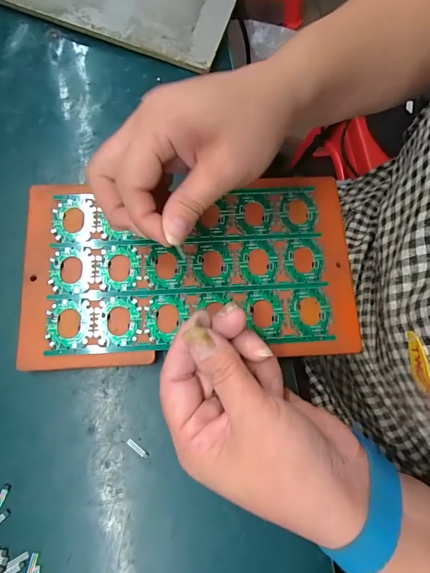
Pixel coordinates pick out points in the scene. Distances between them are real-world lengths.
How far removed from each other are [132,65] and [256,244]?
20.9 cm

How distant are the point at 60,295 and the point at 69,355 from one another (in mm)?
43

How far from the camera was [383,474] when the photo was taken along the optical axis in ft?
0.60

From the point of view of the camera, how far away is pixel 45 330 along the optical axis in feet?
0.82

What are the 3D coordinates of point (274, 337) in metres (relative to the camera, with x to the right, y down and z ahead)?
(0.042, 0.036, 0.253)

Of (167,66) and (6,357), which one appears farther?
(167,66)

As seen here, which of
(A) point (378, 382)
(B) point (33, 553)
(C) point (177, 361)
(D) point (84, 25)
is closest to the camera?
(C) point (177, 361)

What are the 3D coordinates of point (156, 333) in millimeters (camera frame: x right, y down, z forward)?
(-41, 33, 250)

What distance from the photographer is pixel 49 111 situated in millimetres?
311

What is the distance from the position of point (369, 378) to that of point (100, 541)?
23.1 cm

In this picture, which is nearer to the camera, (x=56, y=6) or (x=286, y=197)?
(x=286, y=197)

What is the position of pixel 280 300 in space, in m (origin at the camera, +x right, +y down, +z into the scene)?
(0.048, 0.010, 0.260)

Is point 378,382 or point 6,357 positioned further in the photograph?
point 378,382

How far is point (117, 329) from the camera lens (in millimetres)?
252

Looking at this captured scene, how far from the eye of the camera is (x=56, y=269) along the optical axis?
25.8 centimetres

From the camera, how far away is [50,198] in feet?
0.90

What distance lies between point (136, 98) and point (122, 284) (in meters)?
0.18

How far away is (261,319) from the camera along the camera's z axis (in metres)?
0.26

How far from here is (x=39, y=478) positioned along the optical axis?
0.789 ft

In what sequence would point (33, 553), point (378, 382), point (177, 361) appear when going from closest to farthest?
point (177, 361), point (33, 553), point (378, 382)

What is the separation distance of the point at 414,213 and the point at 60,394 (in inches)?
10.35

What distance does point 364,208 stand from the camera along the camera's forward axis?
34.0cm

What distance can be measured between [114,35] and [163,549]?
0.41 metres
